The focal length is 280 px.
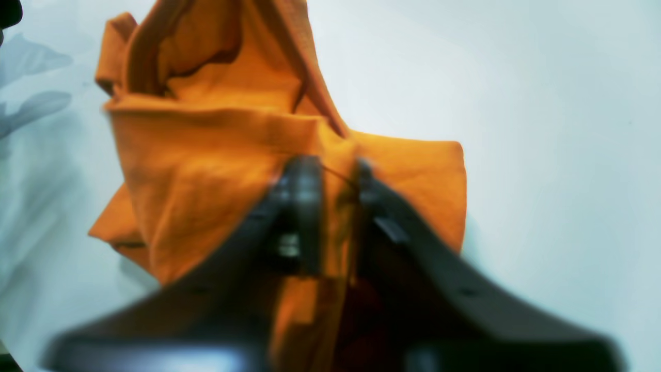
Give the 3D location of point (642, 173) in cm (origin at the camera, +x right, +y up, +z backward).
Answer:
(21.4, 0.9, -19.1)

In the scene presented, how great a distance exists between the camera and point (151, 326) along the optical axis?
0.05 m

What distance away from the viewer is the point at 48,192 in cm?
18.6

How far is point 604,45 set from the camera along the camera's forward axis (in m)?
0.21

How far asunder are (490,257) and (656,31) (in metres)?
0.23

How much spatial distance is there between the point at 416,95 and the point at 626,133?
0.15m

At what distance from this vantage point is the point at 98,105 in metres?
0.20

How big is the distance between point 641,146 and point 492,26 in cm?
13.5

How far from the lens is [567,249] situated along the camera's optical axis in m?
0.18

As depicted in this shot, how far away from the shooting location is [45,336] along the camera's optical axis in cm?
16.7

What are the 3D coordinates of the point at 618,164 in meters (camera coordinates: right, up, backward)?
(0.198, 0.015, -0.192)

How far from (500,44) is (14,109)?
0.36 m

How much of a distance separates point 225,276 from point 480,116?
0.20 m

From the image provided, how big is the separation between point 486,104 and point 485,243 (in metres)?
0.10

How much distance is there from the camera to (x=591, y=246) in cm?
17.9

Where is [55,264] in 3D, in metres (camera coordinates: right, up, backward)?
(-0.174, -0.049, -0.176)

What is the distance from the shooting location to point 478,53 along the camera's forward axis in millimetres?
209

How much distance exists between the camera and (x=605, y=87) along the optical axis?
8.08 inches
